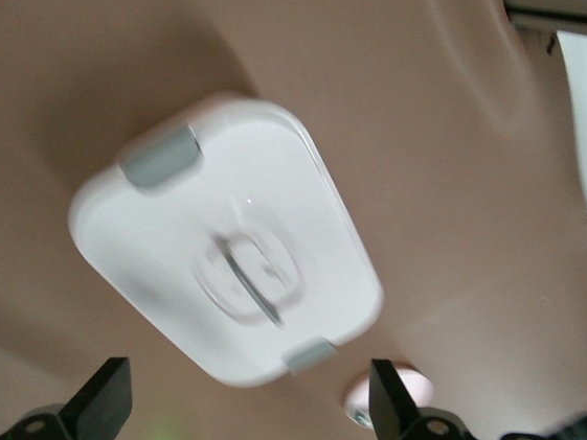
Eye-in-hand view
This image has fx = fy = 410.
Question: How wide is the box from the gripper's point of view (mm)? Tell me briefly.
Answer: Around 237 mm, I'd say.

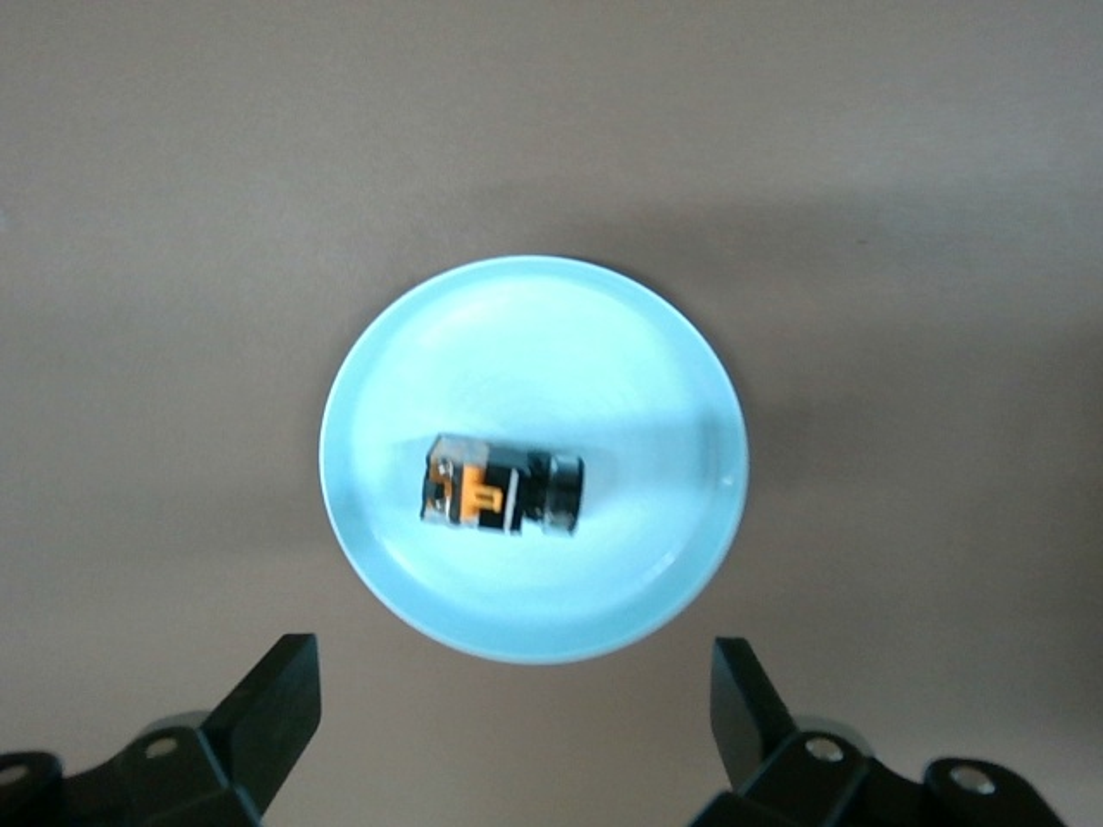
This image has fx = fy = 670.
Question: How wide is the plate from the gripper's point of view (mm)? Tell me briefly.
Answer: Around 186 mm, I'd say.

